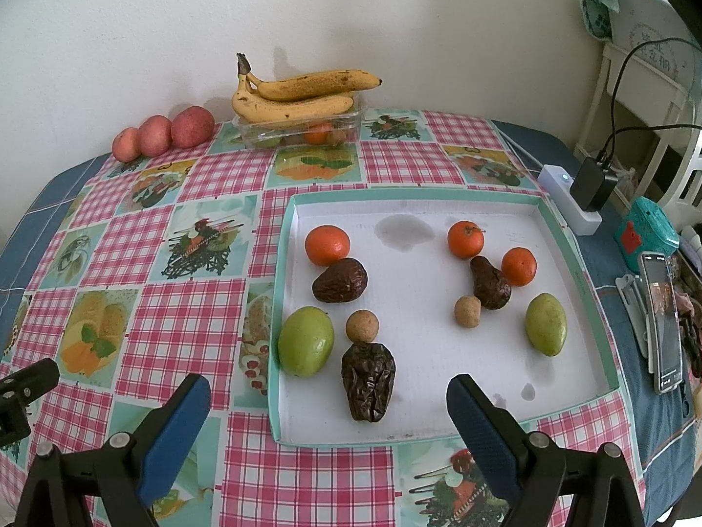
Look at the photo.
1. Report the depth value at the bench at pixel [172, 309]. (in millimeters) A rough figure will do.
264
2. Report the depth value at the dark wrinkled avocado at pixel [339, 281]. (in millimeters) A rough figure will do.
231
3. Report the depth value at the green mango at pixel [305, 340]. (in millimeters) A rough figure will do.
200
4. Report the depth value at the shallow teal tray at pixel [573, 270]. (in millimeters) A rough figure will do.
230
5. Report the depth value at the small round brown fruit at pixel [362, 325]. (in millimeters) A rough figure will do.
218
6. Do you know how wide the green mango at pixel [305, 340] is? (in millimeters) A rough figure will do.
38
